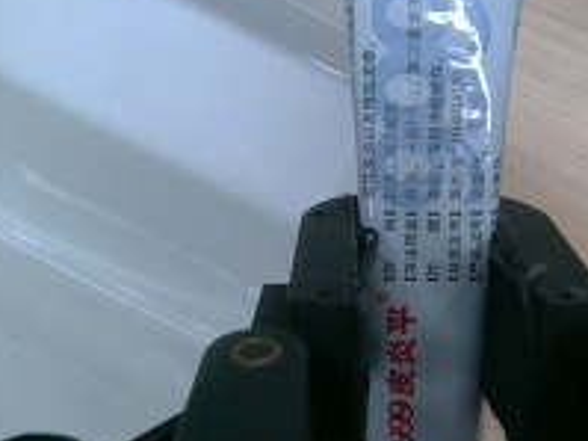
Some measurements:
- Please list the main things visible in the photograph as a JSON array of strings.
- ["printed tube", "dark gripper jaws", "glossy white surface", "light wood-grain surface"]
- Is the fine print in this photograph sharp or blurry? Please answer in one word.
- Blurry
- How far away from the viewer does the ointment tube at 429,217 sit? Use a full sentence.
- The distance from the camera to the ointment tube at 429,217 is 8.7cm.
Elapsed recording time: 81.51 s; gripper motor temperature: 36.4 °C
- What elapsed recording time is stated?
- The stated elapsed recording time is 81.51 s.
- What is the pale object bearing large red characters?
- It is a tube with printed Chinese text, apparently of ointment.
